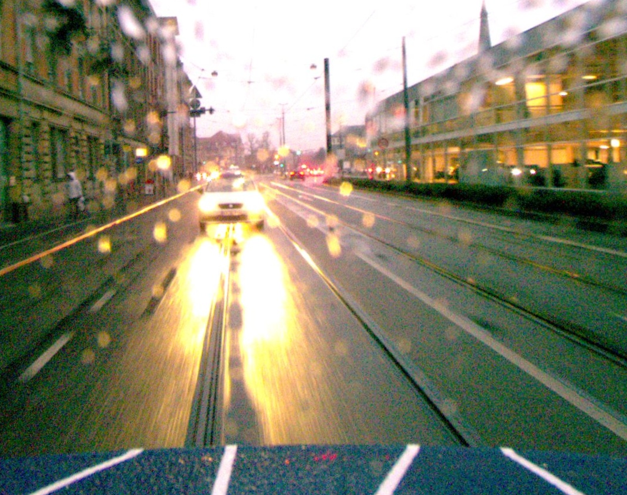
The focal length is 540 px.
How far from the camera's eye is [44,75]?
17828 millimetres

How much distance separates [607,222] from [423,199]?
10929mm

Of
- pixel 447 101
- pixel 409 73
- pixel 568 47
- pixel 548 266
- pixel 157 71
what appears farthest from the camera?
pixel 157 71

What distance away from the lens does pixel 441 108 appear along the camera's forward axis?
3481cm

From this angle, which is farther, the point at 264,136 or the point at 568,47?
the point at 264,136

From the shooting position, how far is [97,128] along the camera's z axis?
993 inches

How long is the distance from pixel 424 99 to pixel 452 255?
31.4 m

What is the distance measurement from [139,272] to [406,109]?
110 ft

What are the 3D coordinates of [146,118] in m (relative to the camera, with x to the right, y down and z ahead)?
(-13.19, -10.03, 39.99)

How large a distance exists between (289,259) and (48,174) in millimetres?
12760

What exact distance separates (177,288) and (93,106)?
790 inches

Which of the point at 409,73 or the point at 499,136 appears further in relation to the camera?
the point at 409,73

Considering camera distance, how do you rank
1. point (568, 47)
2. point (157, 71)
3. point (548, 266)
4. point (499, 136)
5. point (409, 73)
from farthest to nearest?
point (157, 71), point (409, 73), point (499, 136), point (568, 47), point (548, 266)

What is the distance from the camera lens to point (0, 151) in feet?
48.6

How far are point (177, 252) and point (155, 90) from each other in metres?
38.1

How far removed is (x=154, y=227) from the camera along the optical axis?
52.5ft

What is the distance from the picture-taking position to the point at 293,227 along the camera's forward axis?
15.0 metres

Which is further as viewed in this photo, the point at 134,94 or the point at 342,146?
the point at 342,146

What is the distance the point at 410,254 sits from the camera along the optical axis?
10.3 m

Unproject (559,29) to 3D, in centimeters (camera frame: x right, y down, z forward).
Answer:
(954, -872, 2212)

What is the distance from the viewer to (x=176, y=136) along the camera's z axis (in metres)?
55.4

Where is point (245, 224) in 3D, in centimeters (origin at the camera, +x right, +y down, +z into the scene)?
(-216, -71, 1620)

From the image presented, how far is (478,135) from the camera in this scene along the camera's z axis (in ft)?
97.4
